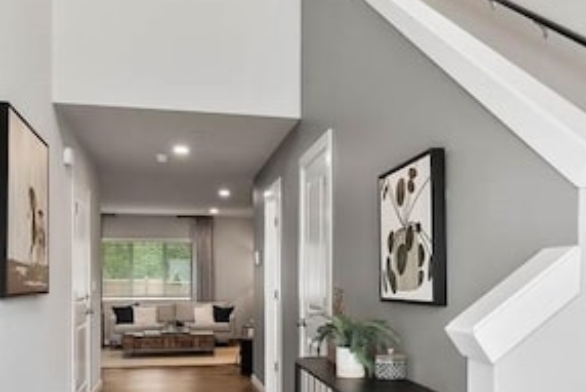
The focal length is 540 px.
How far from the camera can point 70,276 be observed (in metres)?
4.14

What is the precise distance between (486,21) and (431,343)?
2.68 metres

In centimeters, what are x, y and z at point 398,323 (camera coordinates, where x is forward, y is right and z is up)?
(220, 44, -54)

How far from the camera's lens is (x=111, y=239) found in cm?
1088

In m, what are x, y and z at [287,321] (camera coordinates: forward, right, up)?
(4.36, -0.04, -1.06)

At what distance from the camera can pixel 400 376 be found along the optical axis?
2042 millimetres

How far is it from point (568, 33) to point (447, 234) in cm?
150

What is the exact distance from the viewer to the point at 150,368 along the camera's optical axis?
7.35 meters

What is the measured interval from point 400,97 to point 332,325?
3.26 feet

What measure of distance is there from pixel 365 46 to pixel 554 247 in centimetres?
167

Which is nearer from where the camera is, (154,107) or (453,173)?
(453,173)

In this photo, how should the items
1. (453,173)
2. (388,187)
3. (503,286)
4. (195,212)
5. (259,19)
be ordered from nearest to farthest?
(503,286), (453,173), (388,187), (259,19), (195,212)

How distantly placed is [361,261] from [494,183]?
1.17 meters

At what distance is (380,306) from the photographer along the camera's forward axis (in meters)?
2.41

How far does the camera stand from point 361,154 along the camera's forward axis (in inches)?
109

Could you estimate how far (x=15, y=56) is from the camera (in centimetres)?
282

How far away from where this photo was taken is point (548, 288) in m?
1.18

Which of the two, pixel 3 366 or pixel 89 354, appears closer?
pixel 3 366

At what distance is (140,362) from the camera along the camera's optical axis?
803 cm

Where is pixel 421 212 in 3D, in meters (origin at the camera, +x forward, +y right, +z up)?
(2.00, 0.48, -0.07)

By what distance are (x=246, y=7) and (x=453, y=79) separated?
2481 millimetres

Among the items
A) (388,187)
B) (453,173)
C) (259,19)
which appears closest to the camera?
(453,173)

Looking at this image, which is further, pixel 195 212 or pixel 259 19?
pixel 195 212
